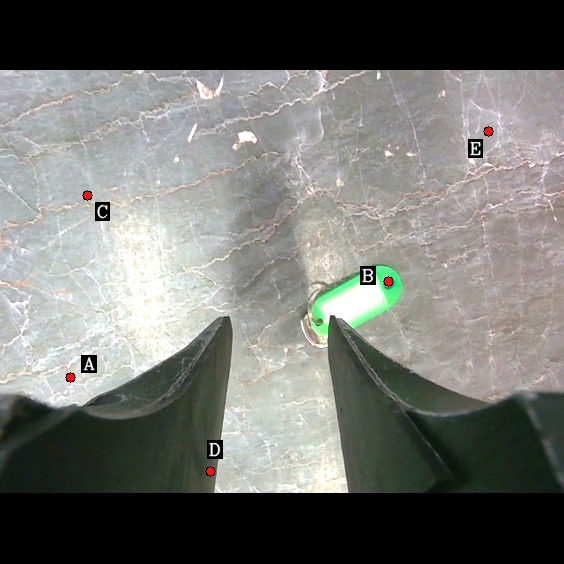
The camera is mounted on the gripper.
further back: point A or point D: point A
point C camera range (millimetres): 165
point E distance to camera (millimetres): 174
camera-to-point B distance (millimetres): 185
